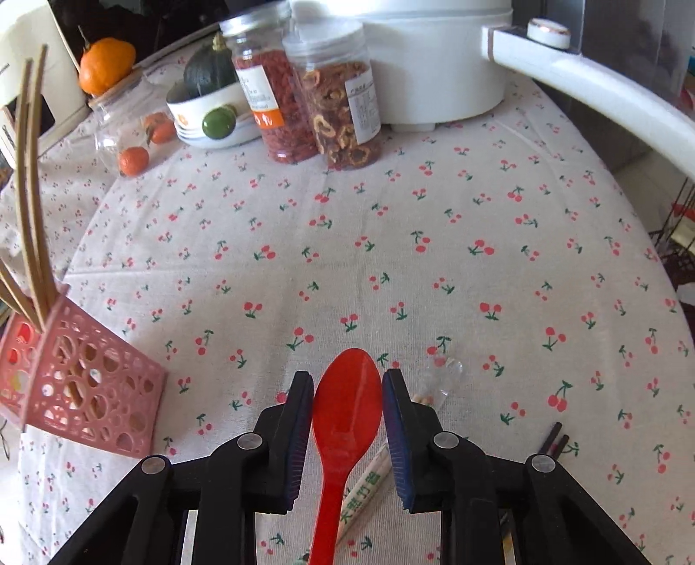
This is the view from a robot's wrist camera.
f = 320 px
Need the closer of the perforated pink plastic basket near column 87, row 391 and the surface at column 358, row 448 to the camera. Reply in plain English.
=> Between the perforated pink plastic basket near column 87, row 391 and the surface at column 358, row 448, the lens is nearest to the surface at column 358, row 448.
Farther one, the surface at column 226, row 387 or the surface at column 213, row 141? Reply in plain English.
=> Seen from the camera, of the surface at column 226, row 387 and the surface at column 213, row 141 the further one is the surface at column 213, row 141.
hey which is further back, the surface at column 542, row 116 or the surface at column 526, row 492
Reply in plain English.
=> Between the surface at column 542, row 116 and the surface at column 526, row 492, the object deeper in the scene is the surface at column 542, row 116.
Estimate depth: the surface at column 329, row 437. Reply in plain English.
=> Along the camera's viewing axis, the surface at column 329, row 437 is 8 cm out.
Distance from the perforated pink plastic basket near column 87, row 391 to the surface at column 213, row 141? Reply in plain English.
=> Taking depth into account, the surface at column 213, row 141 and the perforated pink plastic basket near column 87, row 391 are 27 cm apart.
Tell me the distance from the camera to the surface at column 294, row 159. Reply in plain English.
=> The camera depth at the surface at column 294, row 159 is 28 cm.
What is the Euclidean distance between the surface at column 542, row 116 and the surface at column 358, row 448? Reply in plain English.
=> The surface at column 542, row 116 and the surface at column 358, row 448 are 36 cm apart.
